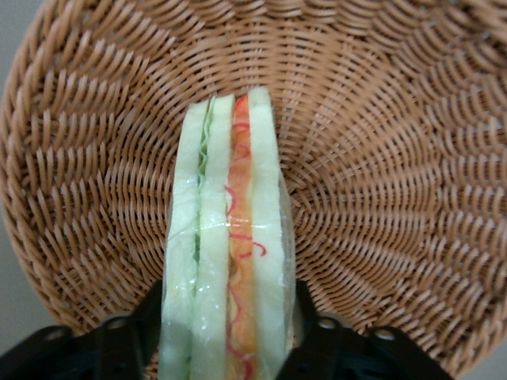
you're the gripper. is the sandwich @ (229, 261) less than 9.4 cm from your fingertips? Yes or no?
yes
